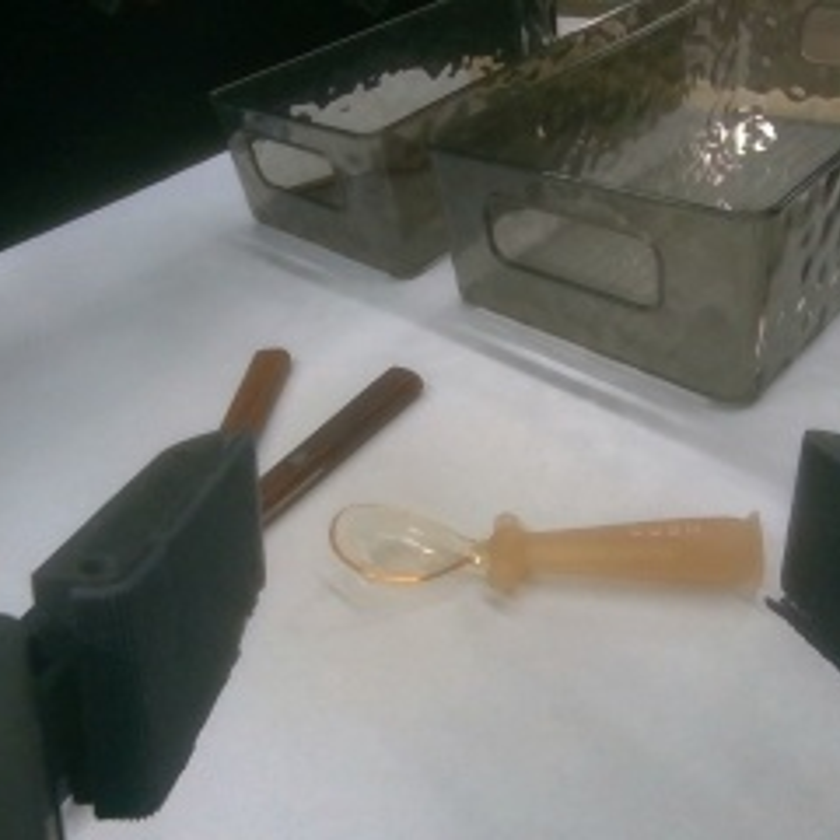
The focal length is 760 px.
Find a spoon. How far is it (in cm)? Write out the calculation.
Pixel: (400, 551)
Opposite edges: (334, 544), (760, 556)
Size in the image = sqrt((760 - 334)**2 + (556 - 544)**2) = 426 px
Physical size ~ 13.6 cm
Depth = focal length * physical size / size in the image = 760 * 13.6 / 426 = 24.3 cm
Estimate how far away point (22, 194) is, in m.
0.976
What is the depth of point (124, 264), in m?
0.460
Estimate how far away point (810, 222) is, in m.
0.247
